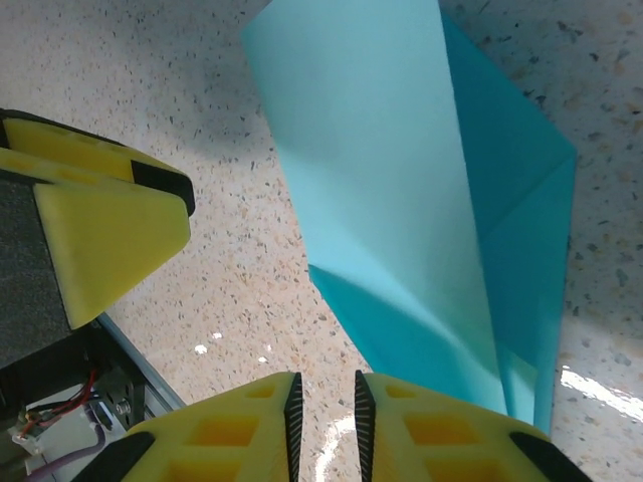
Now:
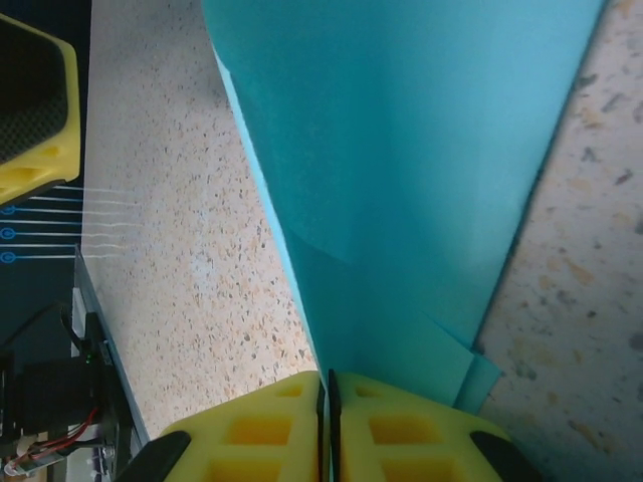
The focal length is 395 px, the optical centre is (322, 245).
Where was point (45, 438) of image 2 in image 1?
[44, 403]
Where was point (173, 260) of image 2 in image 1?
[198, 237]
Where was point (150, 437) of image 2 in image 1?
[177, 393]
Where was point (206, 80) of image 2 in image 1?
[239, 59]
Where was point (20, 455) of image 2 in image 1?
[25, 423]
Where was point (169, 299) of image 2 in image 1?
[195, 273]
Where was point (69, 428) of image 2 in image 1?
[71, 392]
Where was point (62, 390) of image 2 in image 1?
[55, 358]
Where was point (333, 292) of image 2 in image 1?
[461, 303]
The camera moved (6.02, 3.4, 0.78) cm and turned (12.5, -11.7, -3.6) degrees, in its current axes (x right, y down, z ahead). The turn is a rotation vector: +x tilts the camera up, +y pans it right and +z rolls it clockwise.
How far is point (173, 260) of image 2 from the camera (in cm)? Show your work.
In image 1: (198, 237)
Lens distortion: small
Corrected for the turn = (198, 237) rotated by (-12.5, 11.7, 3.6) degrees = (279, 318)
Parallax in x = 279 - 173 = 106 px
Pixels from centre = 279 - 322 = -43 px
Depth = (focal length * move right - pixels from centre * move ahead) / parallax = (395 * 6.02 - (-43) * 0.78) / 106 = (2377.9 - (-33.54)) / 106 = 2411.44 / 106 = 22.7 cm
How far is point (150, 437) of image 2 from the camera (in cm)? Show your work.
In image 1: (177, 393)
Lens distortion: small
Corrected for the turn = (177, 393) rotated by (-12.5, 11.7, 3.6) degrees = (241, 482)
Parallax in x = 241 - 150 = 91 px
Pixels from centre = 241 - 322 = -81 px
Depth = (focal length * move right - pixels from centre * move ahead) / parallax = (395 * 6.02 - (-81) * 0.78) / 91 = (2377.9 - (-63.18)) / 91 = 2441.08 / 91 = 26.8 cm
